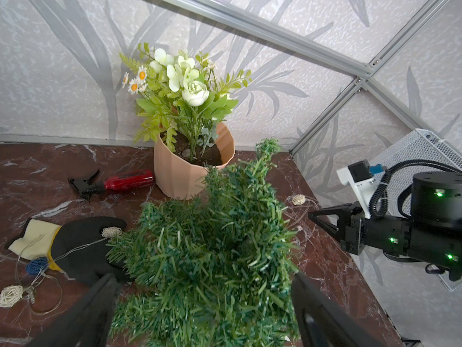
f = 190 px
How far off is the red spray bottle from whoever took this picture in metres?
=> 0.491 m
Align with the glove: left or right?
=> left
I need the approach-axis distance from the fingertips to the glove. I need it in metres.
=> 0.241 m
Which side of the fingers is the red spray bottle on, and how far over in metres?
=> 0.196 m left
